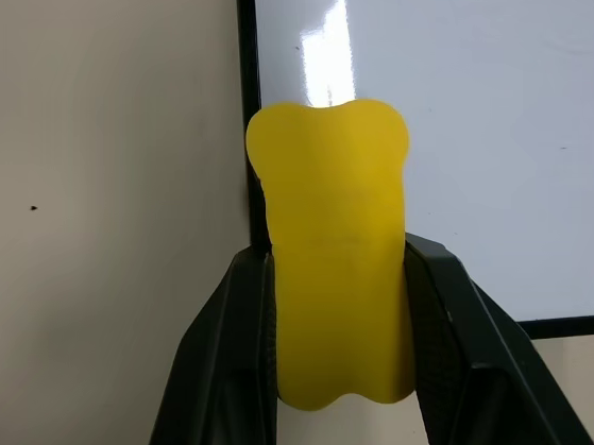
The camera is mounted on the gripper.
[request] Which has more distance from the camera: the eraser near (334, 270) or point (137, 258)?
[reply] Between point (137, 258) and the eraser near (334, 270), the one lying at greater depth is point (137, 258).
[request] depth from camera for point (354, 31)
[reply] The photo places point (354, 31) at a depth of 10.5 centimetres.
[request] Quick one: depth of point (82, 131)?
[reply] Point (82, 131) lies at roughly 10.3 centimetres from the camera.
